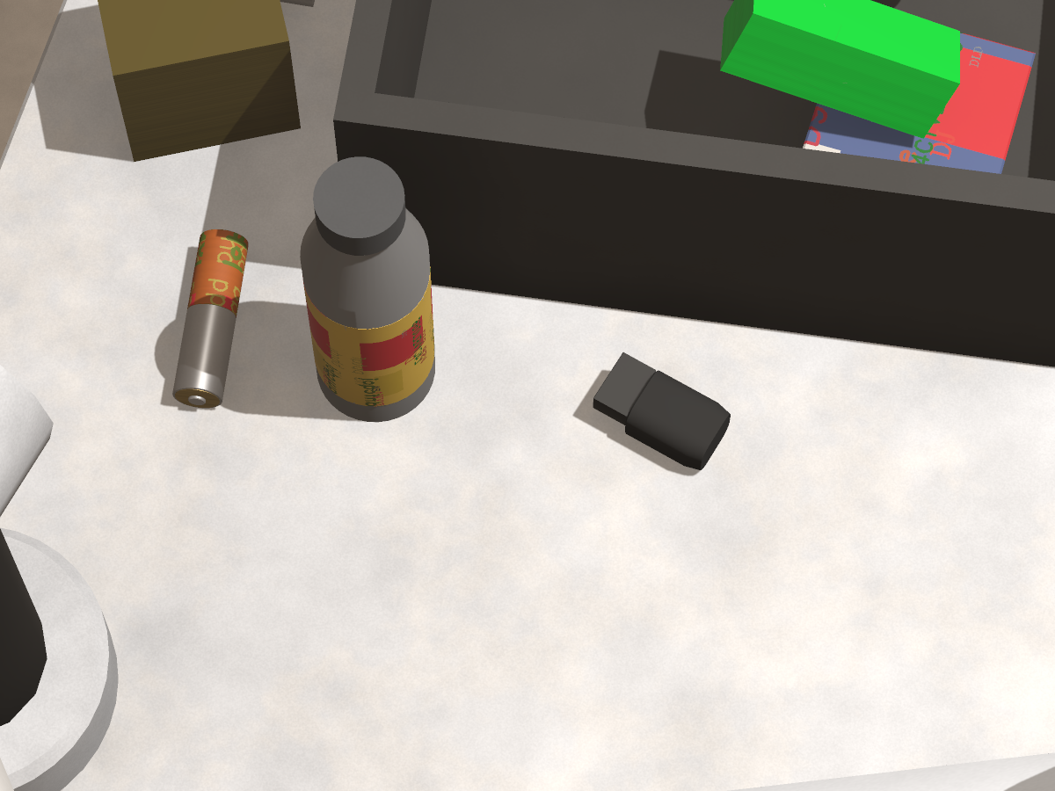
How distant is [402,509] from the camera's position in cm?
108.8

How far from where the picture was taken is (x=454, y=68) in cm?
115.7

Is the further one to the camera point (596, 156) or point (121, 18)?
point (121, 18)

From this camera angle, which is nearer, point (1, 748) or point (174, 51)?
point (1, 748)

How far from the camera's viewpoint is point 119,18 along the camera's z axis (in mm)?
1092

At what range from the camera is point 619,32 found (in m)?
1.16

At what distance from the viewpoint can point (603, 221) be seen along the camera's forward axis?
3.461ft

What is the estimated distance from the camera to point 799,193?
1.01 metres

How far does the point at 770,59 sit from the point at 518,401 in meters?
0.15

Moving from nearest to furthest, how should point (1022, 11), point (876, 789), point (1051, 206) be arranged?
point (876, 789) → point (1051, 206) → point (1022, 11)

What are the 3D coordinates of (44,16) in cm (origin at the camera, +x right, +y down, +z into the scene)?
(-34.6, -27.1, 214.9)

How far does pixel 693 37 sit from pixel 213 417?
0.786 feet

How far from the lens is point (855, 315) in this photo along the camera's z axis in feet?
3.59

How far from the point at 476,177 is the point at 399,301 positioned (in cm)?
5.6

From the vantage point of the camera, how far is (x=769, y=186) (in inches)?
39.92

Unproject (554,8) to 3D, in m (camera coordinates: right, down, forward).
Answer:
(0.010, -0.151, 1.167)

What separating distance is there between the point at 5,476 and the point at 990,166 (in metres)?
0.41
